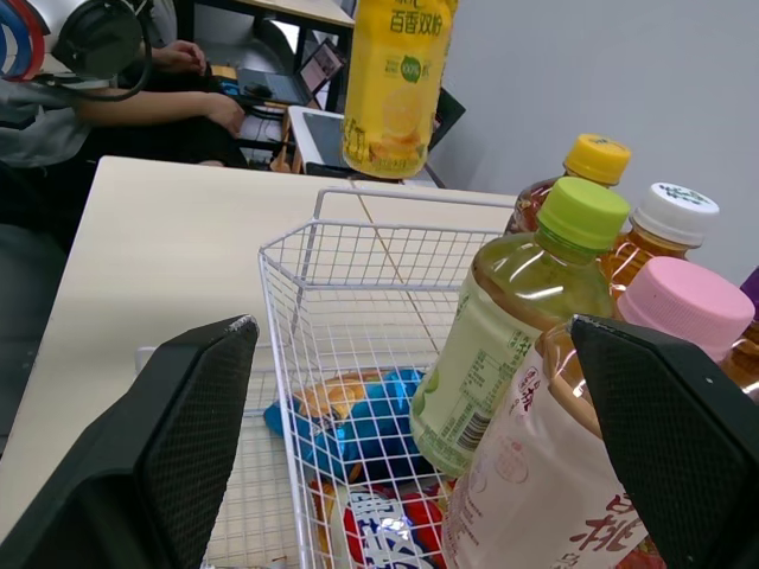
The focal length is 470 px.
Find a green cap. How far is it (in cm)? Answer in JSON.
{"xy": [584, 212], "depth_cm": 16.9}
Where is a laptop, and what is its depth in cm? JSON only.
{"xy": [291, 89], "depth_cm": 158.5}
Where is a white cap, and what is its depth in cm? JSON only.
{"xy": [673, 212], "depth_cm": 19.3}
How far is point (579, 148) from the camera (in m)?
0.25
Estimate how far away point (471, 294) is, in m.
0.20
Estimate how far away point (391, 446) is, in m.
0.32
